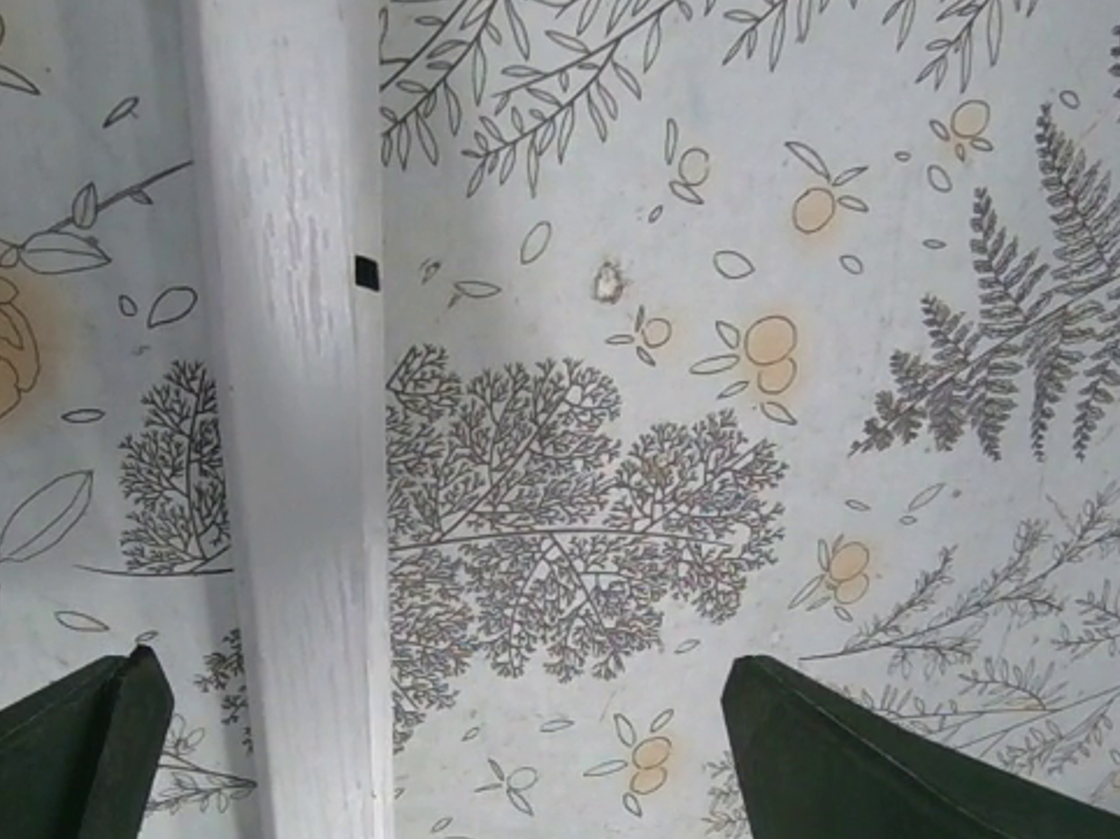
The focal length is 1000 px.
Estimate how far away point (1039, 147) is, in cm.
18.7
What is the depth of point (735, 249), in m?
0.18
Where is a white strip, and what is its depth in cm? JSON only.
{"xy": [275, 47], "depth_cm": 12.8}
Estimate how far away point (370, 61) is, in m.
0.14
